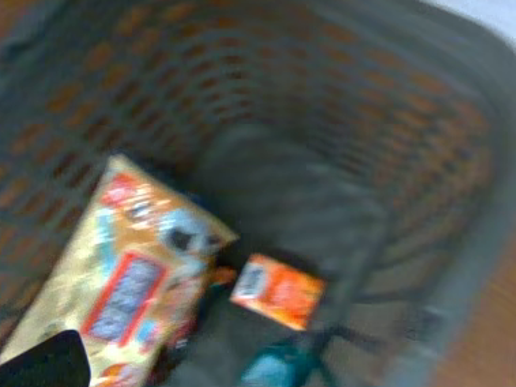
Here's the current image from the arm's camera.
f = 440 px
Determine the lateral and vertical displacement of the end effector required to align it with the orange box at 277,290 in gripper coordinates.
2.9 centimeters to the left and 20.0 centimeters down
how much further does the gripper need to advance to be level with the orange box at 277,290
~27.4 centimeters
